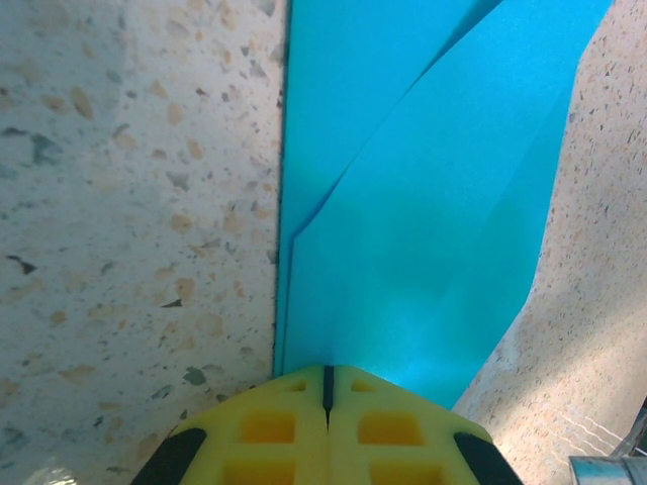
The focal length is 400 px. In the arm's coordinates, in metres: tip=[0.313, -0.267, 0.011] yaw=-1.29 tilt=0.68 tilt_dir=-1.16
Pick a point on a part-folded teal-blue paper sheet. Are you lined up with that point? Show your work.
Part-folded teal-blue paper sheet: pixel (428, 106)
Going straight down, the gripper lands at: (322, 380)
Offset right in the image ~ 0.027 m
Offset up in the image ~ 0.062 m
Image right, in the arm's axes = (cos(yaw), sin(yaw)) = (cos(-1.29), sin(-1.29)) = (0.277, -0.961)
Image up, in the arm's axes = (-sin(yaw), cos(yaw)) = (0.961, 0.277)
Move = offset right * image right + offset up * image up = 0.027 * (0.277, -0.961) + 0.062 * (0.961, 0.277) = (0.067, -0.009) m
Goal = tip + move = (0.313, -0.267) + (0.067, -0.009) = (0.380, -0.276) m
Length of the move = sqrt(0.067**2 + (-0.009)**2) = 0.068 m
Lined up (within 0.02 m)? 0.068 >= 0.02, so no
